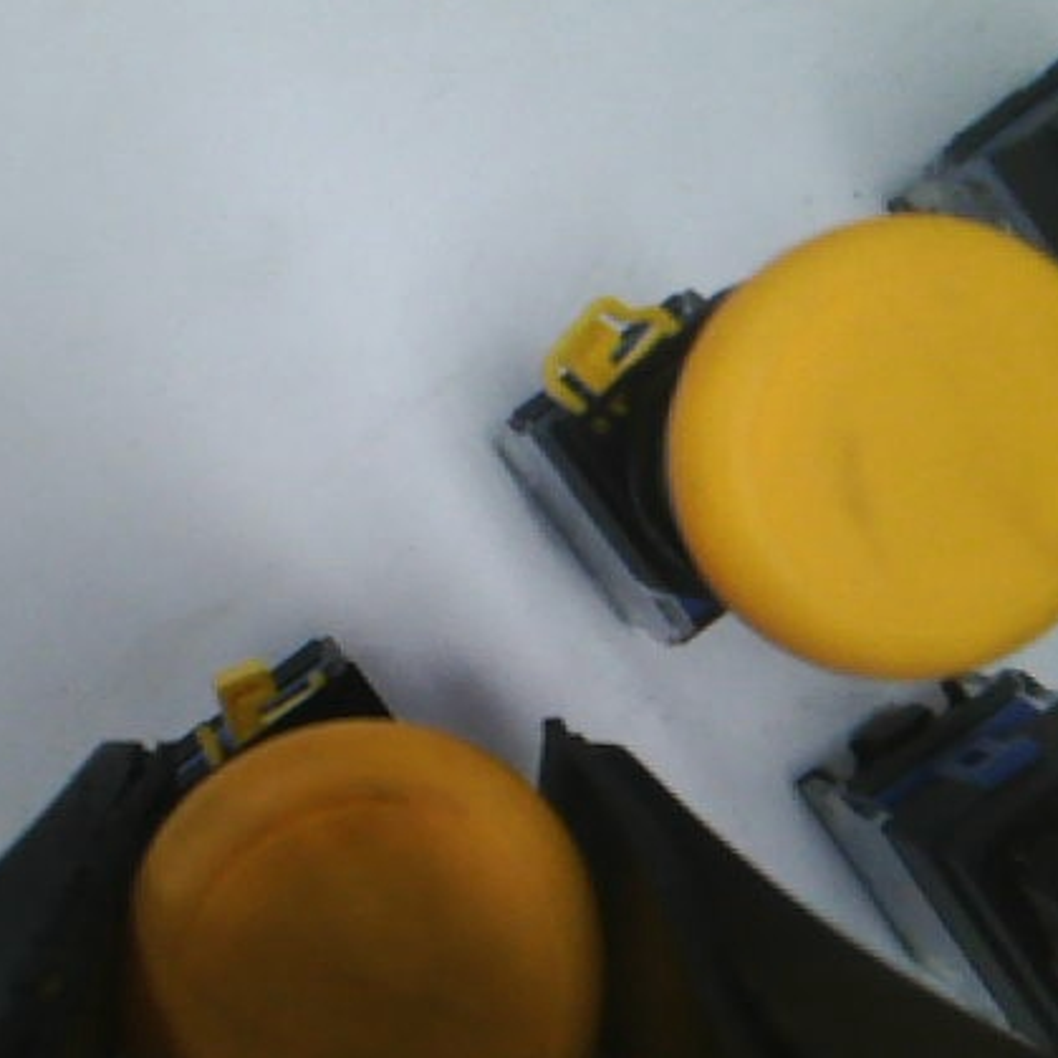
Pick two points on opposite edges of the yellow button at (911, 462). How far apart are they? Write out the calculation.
Real span ≈ 3.7 cm
Edges: (803, 245), (1006, 651)
Apparent span = sqrt((1006 - 803)^2 + (651 - 245)^2) = 454 px
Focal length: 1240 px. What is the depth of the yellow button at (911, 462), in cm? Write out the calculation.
Distance from the camera = focal length * real span / apparent span = 1240 * 3.7 / 454 = 10.1 cm
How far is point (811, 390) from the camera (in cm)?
9.8
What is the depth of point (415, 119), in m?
0.170
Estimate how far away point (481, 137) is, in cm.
17.0
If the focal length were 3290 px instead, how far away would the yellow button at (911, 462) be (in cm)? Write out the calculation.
Distance from the camera = focal length * real span / apparent span = 3290 * 3.7 / 454 = 26.8 cm
